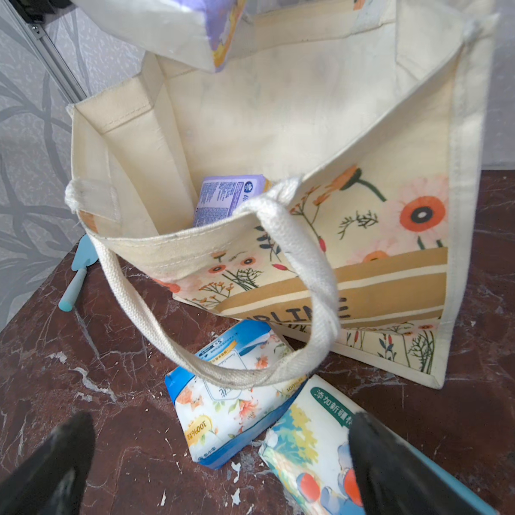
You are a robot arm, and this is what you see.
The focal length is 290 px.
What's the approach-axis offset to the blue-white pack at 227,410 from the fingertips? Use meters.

0.125 meters

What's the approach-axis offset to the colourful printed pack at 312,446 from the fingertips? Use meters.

0.090 meters

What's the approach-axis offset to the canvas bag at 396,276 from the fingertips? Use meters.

0.125 meters

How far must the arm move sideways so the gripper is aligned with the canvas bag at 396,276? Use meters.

Right by 0.130 meters

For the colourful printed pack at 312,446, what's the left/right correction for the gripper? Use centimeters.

Right by 7.7 centimeters

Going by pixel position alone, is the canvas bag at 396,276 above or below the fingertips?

Above

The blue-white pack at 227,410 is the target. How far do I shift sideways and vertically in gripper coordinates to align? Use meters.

Right by 0.006 meters and down by 0.157 meters

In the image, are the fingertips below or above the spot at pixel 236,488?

Above

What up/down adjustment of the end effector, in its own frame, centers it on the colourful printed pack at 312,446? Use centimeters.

Down by 15.2 centimeters

